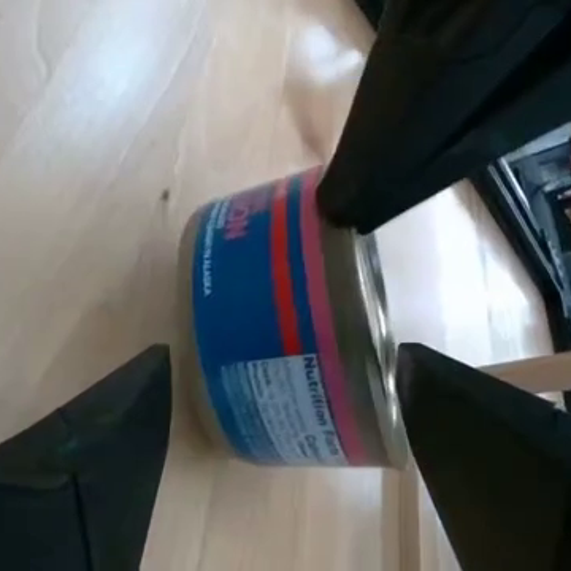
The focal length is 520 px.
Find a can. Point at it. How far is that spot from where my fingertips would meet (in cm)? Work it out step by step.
Where the fingertips would meet: pixel (279, 374), depth ~ 10.9 cm
Can: pixel (287, 338), depth ~ 11.3 cm
Ahead = object depth - fingertip depth = 11.3 - 10.9 = 0.4 cm
Right of the fingertips ~ 0.2 cm
Down from the fingertips ~ -0.7 cm
Total distance = sqrt(ahead**2 + right**2 + down**2) = sqrt(0.4**2 + 0.2**2 + (-0.7)**2) = 0.8 cm
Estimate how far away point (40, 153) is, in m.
0.138
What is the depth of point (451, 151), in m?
0.103
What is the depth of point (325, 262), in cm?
11.0
